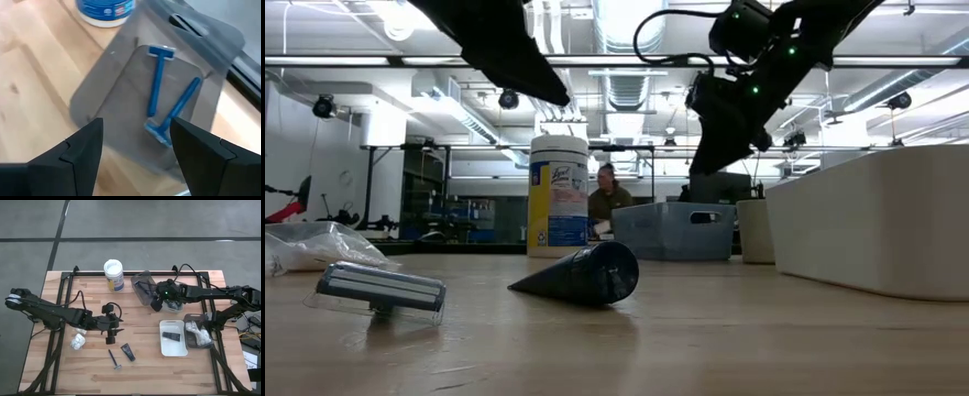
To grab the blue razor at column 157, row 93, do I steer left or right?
right
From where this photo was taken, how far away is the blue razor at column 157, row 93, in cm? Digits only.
25
